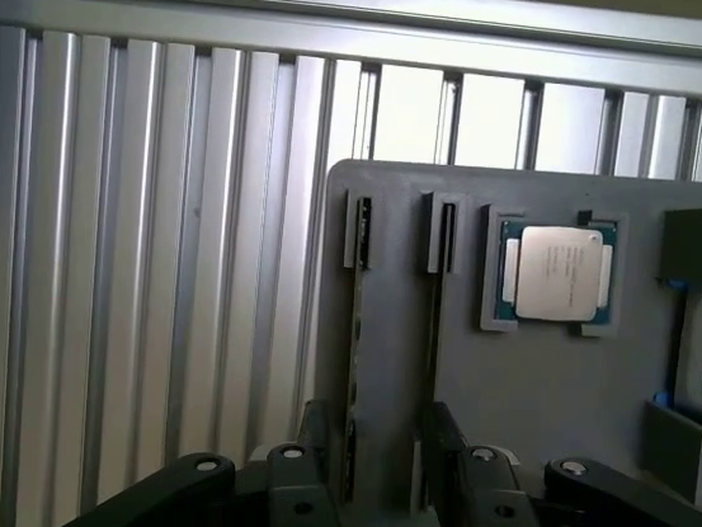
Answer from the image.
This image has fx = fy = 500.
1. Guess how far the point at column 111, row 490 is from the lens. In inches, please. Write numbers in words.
Nine inches
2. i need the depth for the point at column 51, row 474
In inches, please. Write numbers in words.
Nine inches
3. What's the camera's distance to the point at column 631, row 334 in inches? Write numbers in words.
Ten inches
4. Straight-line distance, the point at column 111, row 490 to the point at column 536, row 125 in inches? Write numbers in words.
Eleven inches
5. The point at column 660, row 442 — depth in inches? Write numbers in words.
Nine inches
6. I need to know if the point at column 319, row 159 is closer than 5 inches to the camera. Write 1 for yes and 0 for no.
0
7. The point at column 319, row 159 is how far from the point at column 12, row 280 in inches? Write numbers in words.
Six inches
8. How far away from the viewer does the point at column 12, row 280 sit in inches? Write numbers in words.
Nine inches
